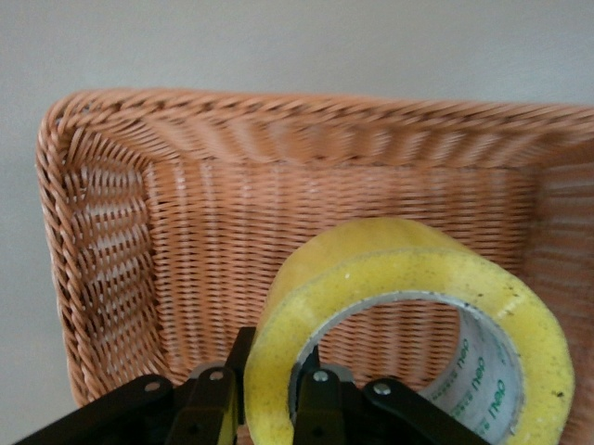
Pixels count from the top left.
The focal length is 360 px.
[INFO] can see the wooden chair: No.
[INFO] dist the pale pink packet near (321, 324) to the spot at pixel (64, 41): Not in the image.
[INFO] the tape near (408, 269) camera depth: 4.3 inches.
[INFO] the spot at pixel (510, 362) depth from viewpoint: 4.6 inches.
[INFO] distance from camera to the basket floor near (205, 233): 10.5 inches.
